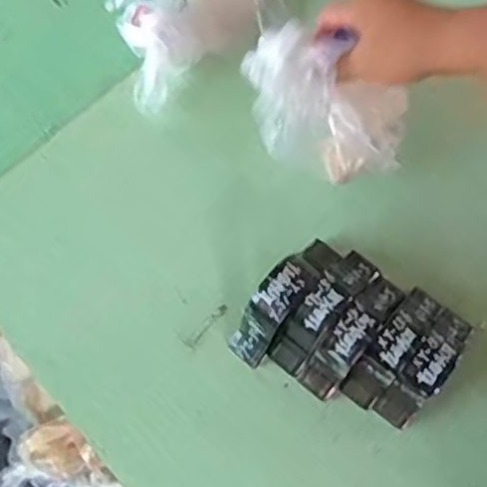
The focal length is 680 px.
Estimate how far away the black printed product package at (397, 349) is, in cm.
57.8
